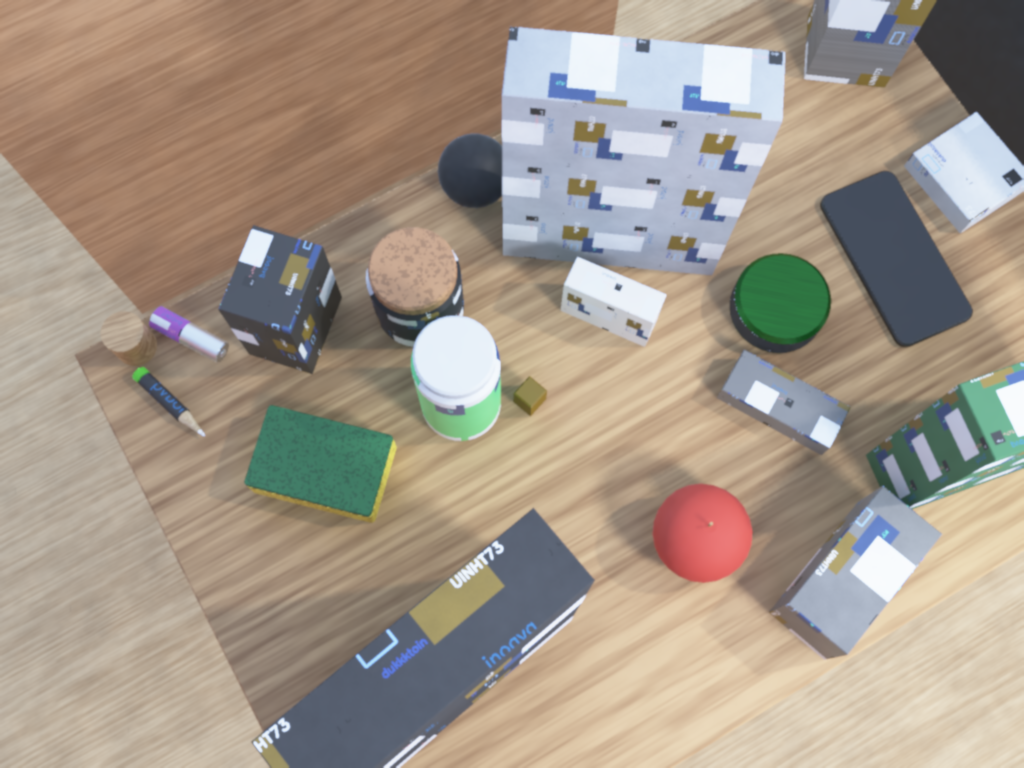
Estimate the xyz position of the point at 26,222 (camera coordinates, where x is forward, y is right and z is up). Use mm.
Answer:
(1939, -780, 260)

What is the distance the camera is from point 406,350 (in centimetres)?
107.8

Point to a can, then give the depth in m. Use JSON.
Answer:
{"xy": [780, 303], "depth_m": 1.055}

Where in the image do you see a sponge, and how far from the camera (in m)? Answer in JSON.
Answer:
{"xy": [321, 463], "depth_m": 1.012}

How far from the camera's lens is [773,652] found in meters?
1.007

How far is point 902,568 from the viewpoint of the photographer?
0.955 metres

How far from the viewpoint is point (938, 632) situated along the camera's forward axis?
176.8 cm

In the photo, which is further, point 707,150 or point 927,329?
point 927,329

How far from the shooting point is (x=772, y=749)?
5.650 feet

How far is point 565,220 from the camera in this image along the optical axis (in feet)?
3.327

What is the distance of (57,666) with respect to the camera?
1749 millimetres

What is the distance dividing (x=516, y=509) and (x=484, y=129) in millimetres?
1059

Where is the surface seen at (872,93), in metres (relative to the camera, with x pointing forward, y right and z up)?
(1.151, 0.344, 0.277)

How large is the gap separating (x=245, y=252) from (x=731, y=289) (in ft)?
1.419

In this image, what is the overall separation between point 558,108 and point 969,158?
470 mm

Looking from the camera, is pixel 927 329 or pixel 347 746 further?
pixel 927 329

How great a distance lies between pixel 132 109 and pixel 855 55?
826mm

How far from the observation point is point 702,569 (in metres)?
0.966

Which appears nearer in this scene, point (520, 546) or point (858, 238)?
point (520, 546)
